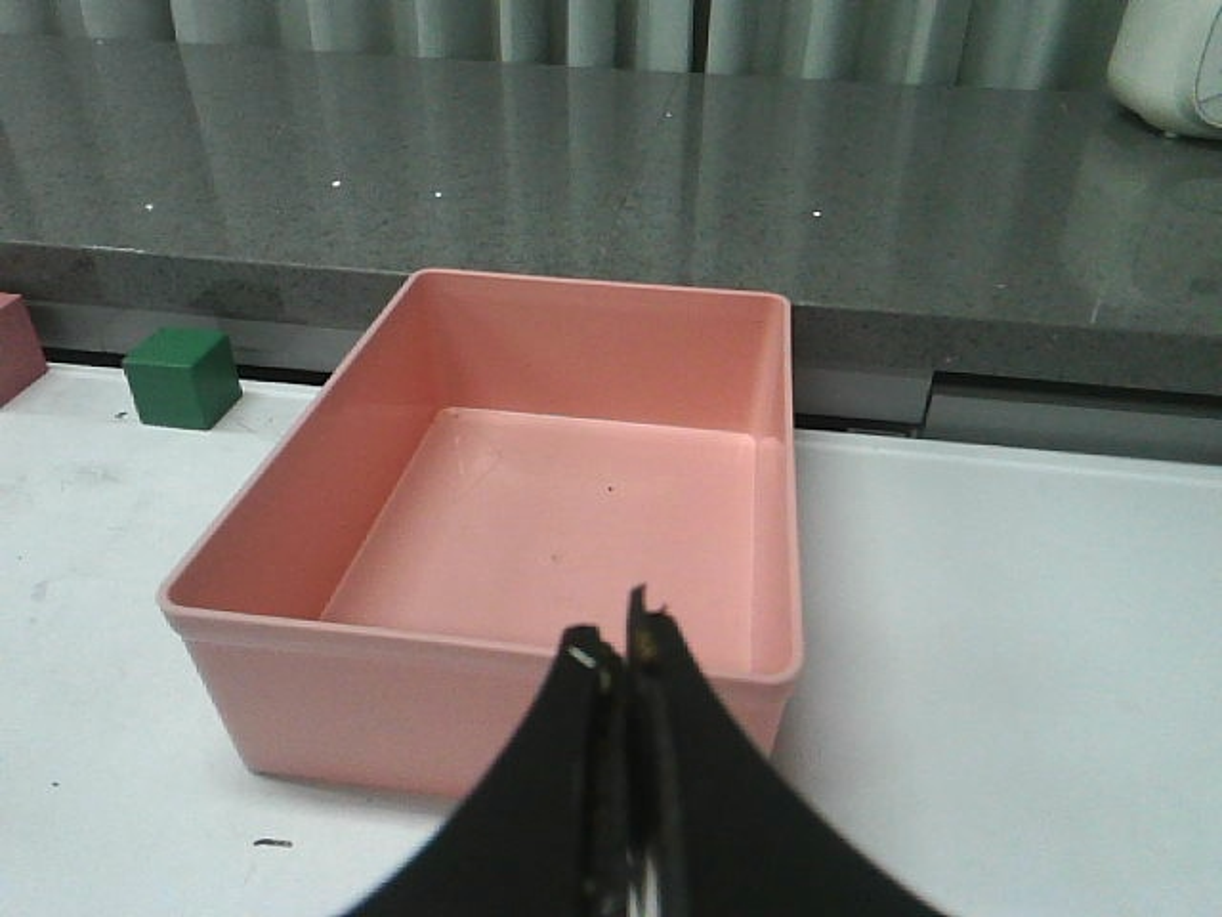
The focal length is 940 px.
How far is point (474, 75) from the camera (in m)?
1.076
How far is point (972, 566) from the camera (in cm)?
52.4
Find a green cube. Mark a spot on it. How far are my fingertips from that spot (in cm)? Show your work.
Where the fingertips would meet: pixel (629, 694), depth ≈ 11.7 cm
Green cube: pixel (180, 371), depth ≈ 60.2 cm
Ahead = object depth - fingertip depth = 60.2 - 11.7 = 48.5 cm
Right of the fingertips ≈ -27.3 cm
Down from the fingertips ≈ -7.3 cm
Distance = √(ahead² + right² + down²) = √(48.5² + (-27.3)² + (-7.3)²) = 56.1 cm
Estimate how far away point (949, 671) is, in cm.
46.0
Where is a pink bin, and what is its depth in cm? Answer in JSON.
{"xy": [527, 447], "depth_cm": 60.6}
